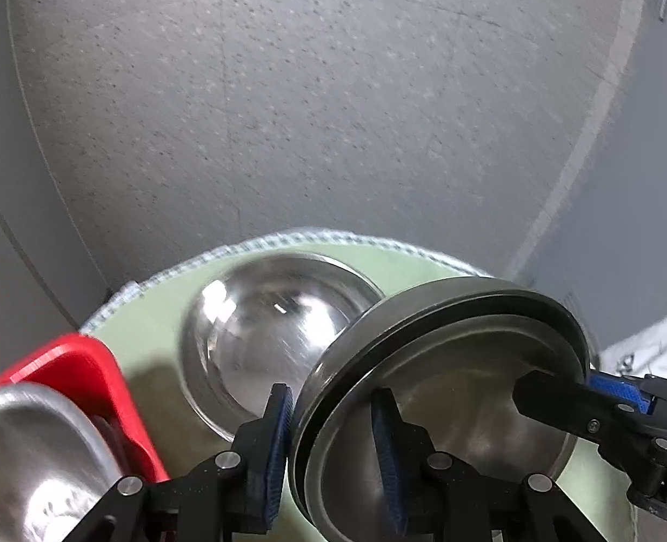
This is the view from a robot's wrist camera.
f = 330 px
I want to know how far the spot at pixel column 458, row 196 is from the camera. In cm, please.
Looks like 98.3 centimeters.

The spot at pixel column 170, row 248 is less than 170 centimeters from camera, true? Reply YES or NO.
YES

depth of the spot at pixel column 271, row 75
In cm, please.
68.6 centimeters, roughly.

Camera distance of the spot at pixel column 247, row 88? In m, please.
0.705 meters, roughly.

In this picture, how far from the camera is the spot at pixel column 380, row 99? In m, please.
It's about 0.748 meters away.

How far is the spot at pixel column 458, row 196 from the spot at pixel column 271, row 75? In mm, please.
Approximately 650 millimeters.

